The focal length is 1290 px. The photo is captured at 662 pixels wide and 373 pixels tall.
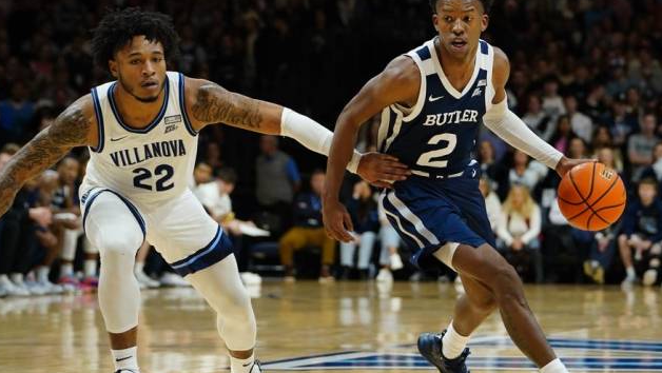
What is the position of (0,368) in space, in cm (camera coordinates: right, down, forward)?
(-188, 103, 737)

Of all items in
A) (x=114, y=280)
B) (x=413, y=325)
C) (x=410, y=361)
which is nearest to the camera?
(x=114, y=280)

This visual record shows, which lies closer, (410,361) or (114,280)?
(114,280)

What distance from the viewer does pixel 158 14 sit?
233 inches

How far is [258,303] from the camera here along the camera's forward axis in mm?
12156

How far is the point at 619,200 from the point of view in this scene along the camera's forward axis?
6.05 m

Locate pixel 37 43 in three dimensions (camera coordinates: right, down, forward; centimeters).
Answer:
(-418, -203, 1845)

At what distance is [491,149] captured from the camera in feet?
51.2

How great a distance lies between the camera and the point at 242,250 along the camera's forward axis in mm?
16111

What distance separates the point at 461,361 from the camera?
5.96 m

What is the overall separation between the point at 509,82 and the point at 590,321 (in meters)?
7.42

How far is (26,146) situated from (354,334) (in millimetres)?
3941

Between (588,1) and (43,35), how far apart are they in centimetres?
780

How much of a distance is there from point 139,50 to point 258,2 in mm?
13796

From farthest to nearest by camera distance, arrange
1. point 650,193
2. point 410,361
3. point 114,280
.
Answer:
point 650,193, point 410,361, point 114,280

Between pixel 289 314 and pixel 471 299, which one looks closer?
pixel 471 299

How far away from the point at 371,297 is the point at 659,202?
12.5ft

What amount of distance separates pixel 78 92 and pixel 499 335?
9.90 meters

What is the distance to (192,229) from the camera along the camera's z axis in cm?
577

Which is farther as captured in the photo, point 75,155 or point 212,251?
point 75,155

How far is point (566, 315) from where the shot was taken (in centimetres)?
1062

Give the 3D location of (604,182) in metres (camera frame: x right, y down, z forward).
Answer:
(1.28, -0.02, 6.01)

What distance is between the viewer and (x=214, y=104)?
5.72 meters
